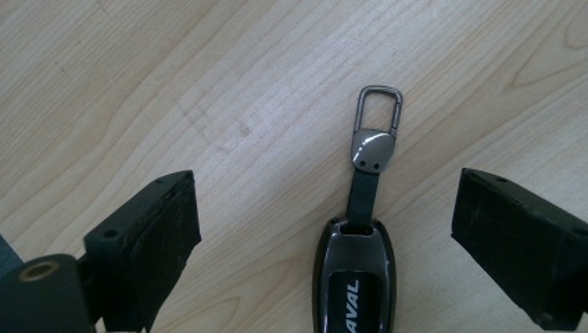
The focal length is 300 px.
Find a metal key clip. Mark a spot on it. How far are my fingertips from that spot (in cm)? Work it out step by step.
Where the fingertips would meet: at (319, 186), depth ≈ 11.4 cm
Metal key clip: at (375, 142), depth ≈ 14.4 cm
Ahead = object depth - fingertip depth = 14.4 - 11.4 = 3.0 cm
Right of the fingertips ≈ 2.9 cm
Down from the fingertips ≈ -1.9 cm
Distance = √(ahead² + right² + down²) = √(3.0² + 2.9² + (-1.9)²) = 4.6 cm
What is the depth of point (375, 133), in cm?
14.4
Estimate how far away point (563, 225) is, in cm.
6.3
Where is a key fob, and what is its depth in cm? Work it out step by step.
Position in the image: (354, 286)
Edges: (315, 276), (394, 276)
Apparent size = 394 - 315 = 79 px
Real size ≈ 3.8 cm
Depth = focal length · real size / apparent size = 300 · 3.8 / 79 = 14.4 cm
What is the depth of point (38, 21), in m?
0.172
